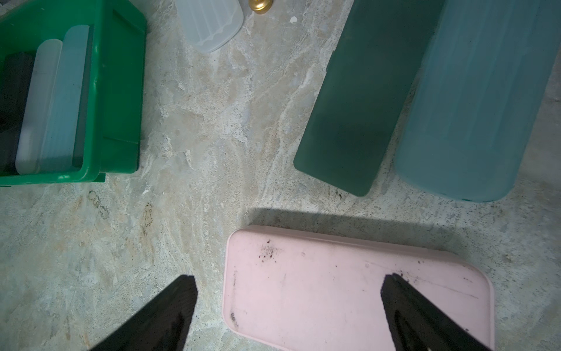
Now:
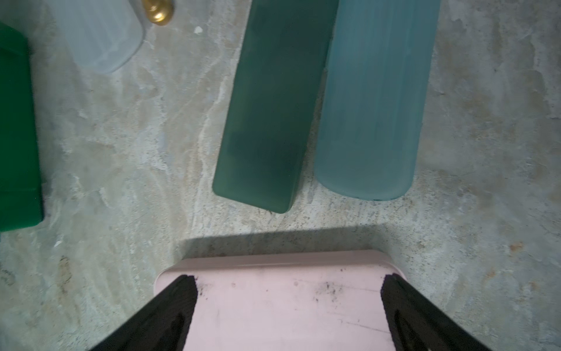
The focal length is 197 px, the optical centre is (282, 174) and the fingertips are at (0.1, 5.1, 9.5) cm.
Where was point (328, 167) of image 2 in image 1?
[412, 160]
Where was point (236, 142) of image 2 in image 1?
[321, 125]
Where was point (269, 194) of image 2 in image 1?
[348, 177]
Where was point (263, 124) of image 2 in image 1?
[351, 109]
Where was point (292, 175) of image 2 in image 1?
[375, 162]
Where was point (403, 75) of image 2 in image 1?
[515, 76]
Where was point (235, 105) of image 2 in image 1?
[326, 89]
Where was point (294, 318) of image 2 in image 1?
[360, 298]
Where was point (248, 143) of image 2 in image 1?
[334, 126]
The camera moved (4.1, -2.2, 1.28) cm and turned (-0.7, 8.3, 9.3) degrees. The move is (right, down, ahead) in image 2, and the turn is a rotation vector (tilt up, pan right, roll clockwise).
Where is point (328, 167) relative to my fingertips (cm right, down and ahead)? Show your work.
Match in image 1: (412, 160)
Lens distortion: small
With the camera's turn undone = (412, 160) rotated by (0.7, -8.3, -9.3) degrees = (371, 142)
Disparity in x = 371 - 328 = 43 px
Pixels from centre = 371 - 282 = 89 px
Depth = (focal length * move right - pixels from centre * move ahead) / disparity = (197 * 4.1 - 89 * 1.28) / 43 = (807.7 - 113.92) / 43 = 693.78 / 43 = 16.1 cm
Right of the camera = (x - centre x) * depth / focal length = (328 - 282) * 16.1 / 197 = 3.8 cm
Down from the camera = (y - centre y) * depth / focal length = (167 - 174) * 16.1 / 197 = -0.6 cm
From the fingertips = (right, down, depth) - fingertips = (3.8, -0.6, 16.1) - (0.1, 5.1, 9.5) = (3.7, -5.7, 6.6) cm
Between the fingers? no
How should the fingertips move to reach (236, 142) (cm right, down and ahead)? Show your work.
Match in image 1: (321, 125)
Lens distortion: small
With the camera's turn undone = (321, 125) rotated by (0.7, -8.3, -9.3) degrees = (284, 120)
Disparity in x = 284 - 236 = 48 px
Pixels from centre = 284 - 282 = 2 px
Depth = (focal length * move right - pixels from centre * move ahead) / disparity = (197 * 4.1 - 2 * 1.28) / 48 = (807.7 - 2.56) / 48 = 805.14 / 48 = 16.8 cm
Right of the camera ~ -3.9 cm
Down from the camera ~ -2.5 cm
From the fingertips = (right, down, depth) - fingertips = (-3.9, -2.5, 16.8) - (0.1, 5.1, 9.5) = (-4.0, -7.6, 7.3) cm
Between the fingers? no
